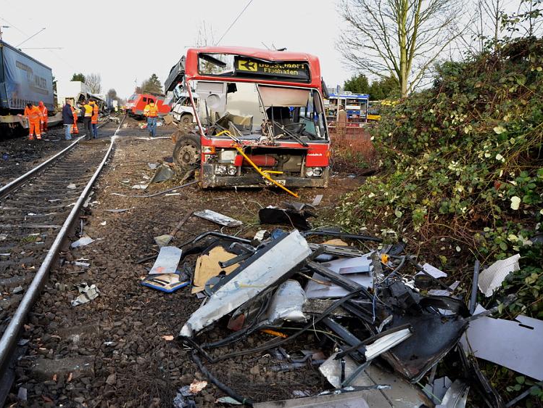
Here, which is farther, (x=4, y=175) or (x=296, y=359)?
(x=4, y=175)

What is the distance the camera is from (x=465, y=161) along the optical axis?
16.5ft

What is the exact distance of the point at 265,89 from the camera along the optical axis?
880cm

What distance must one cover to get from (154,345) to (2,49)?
20.6m

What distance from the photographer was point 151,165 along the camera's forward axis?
1253cm

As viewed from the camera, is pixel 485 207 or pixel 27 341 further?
pixel 485 207

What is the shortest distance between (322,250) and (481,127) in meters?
2.71

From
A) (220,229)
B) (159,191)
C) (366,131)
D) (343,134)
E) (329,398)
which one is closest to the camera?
(329,398)

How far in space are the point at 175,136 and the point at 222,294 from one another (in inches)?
498

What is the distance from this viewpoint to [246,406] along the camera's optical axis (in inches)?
109

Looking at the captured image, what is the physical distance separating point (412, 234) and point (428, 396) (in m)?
2.36

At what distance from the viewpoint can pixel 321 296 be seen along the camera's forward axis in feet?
12.6

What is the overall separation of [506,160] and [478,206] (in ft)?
1.97

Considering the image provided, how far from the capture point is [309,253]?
3.88 meters

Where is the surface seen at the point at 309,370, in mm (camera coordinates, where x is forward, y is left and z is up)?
(3199, -296, -1307)

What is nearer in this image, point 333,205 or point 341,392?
point 341,392

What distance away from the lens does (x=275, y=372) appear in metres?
3.15

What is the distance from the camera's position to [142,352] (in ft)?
10.9

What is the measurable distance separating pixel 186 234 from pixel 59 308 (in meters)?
2.42

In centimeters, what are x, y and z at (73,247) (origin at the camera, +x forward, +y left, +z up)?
(557, 270, -59)

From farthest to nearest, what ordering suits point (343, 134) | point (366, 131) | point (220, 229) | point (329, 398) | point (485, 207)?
1. point (343, 134)
2. point (366, 131)
3. point (220, 229)
4. point (485, 207)
5. point (329, 398)

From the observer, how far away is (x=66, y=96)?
40.0 m

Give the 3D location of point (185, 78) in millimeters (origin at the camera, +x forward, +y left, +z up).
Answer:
(8572, 1815, 2632)
